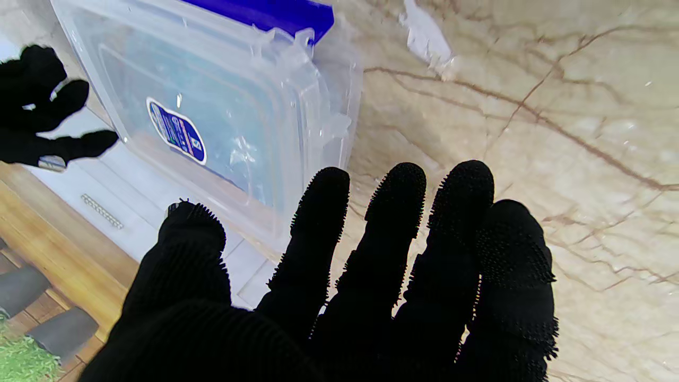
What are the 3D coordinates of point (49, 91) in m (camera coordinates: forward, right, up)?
(0.243, -0.242, 0.094)

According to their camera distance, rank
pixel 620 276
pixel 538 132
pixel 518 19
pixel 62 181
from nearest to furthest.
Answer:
1. pixel 518 19
2. pixel 538 132
3. pixel 620 276
4. pixel 62 181

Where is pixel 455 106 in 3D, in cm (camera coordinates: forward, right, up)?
(16.4, 7.0, 5.4)

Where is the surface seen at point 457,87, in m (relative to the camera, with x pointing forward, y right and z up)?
(0.158, 0.069, 0.062)

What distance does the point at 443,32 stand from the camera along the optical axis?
0.478 feet

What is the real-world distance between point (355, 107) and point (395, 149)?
4.0 centimetres

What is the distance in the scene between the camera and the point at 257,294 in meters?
0.438

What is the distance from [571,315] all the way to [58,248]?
0.567 meters

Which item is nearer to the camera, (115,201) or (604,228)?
(604,228)

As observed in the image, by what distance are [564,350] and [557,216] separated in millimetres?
140

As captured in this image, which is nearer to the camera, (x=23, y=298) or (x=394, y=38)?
(x=394, y=38)

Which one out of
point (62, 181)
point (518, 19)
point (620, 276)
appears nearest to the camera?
point (518, 19)

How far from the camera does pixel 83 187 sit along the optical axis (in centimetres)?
43.1

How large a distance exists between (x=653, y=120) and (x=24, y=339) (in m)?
0.549

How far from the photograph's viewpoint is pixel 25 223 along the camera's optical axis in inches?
15.07

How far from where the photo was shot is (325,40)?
181mm

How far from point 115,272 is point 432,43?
0.456 meters

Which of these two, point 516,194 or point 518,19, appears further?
point 516,194

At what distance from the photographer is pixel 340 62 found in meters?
0.186

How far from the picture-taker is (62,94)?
252 mm

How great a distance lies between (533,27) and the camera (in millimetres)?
126

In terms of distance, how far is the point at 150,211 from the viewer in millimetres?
445

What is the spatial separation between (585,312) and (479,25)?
8.05 inches
